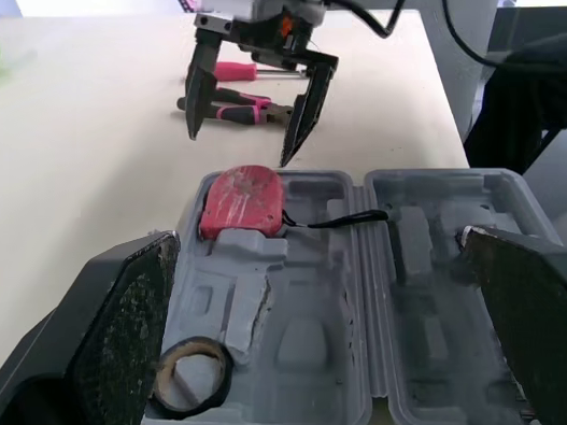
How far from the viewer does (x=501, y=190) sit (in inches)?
12.32

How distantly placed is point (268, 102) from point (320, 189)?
15.4 centimetres

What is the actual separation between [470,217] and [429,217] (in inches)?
1.08

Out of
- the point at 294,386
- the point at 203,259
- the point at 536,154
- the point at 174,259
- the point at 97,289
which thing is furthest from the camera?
the point at 536,154

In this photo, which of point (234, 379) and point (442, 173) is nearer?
point (234, 379)

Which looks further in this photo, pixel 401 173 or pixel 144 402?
pixel 401 173

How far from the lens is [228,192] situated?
0.326 meters

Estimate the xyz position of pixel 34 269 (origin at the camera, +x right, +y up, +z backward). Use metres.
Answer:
(-0.186, -0.043, -0.319)

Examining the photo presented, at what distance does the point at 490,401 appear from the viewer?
0.206 metres

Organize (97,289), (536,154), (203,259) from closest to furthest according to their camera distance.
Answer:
(97,289) < (203,259) < (536,154)

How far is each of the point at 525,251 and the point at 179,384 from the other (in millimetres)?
197

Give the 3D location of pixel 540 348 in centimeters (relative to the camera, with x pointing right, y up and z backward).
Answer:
(4.5, -2.4, -7.5)

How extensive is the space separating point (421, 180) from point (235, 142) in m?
0.188

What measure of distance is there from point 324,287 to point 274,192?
89 millimetres

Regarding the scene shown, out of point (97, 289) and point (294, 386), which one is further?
point (294, 386)

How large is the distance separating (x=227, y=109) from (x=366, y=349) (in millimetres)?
309

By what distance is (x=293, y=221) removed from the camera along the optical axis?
12.22 inches

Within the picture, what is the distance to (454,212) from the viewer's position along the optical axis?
0.299m

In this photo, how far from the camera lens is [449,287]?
25.3 cm

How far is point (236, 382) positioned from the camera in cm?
22.5

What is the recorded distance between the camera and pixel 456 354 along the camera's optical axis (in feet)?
0.732

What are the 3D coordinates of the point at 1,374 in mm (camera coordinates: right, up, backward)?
(-37, -22, -57)

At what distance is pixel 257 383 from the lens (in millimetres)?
223
